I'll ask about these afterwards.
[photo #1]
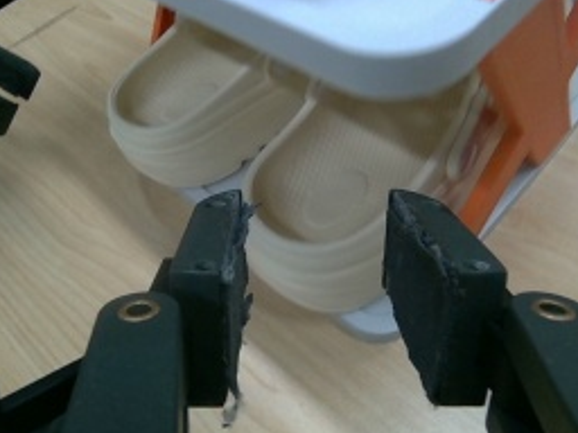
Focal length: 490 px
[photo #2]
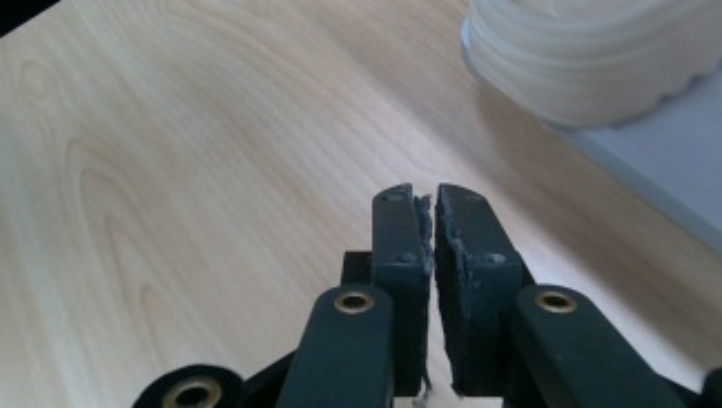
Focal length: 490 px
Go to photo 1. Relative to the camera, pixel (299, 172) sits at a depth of 25.1 cm.
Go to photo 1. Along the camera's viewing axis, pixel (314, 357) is 24.5 cm out.
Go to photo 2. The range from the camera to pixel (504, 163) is 20.6 cm.
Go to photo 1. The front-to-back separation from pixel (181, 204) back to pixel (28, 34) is 13.7 cm.
